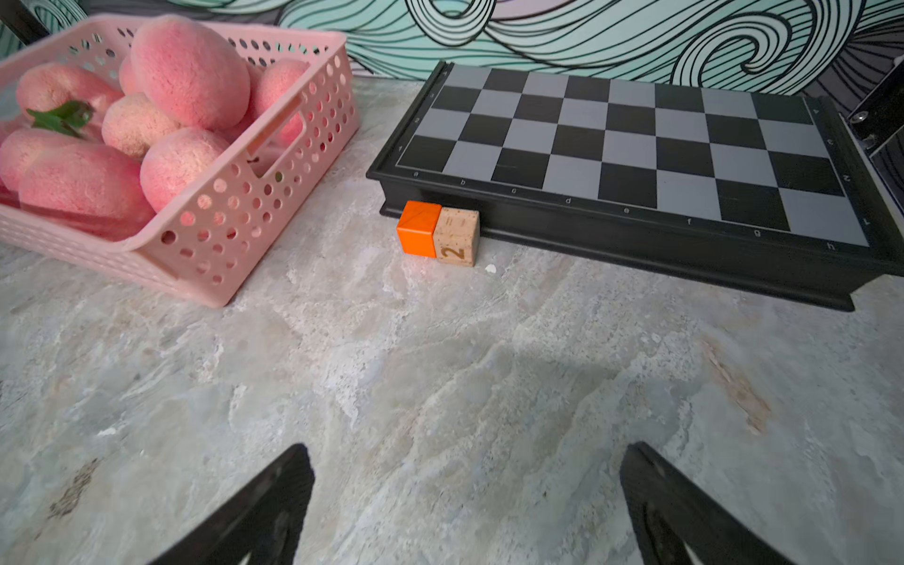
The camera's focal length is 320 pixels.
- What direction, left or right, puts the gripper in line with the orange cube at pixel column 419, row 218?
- left
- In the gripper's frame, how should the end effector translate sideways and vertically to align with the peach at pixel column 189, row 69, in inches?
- 8.1 inches to the left, then 4.5 inches up
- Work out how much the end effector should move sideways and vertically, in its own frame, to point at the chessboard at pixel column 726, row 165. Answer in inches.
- 7.8 inches to the right, then 2.1 inches up
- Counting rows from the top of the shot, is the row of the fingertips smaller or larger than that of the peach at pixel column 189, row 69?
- larger
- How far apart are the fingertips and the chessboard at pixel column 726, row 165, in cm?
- around 27.6 centimetres
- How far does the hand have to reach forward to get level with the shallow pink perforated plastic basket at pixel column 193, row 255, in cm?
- around 12.6 centimetres
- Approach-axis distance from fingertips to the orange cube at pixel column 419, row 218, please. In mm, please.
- around 173 millimetres
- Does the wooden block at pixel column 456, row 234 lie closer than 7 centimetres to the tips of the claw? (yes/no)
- no
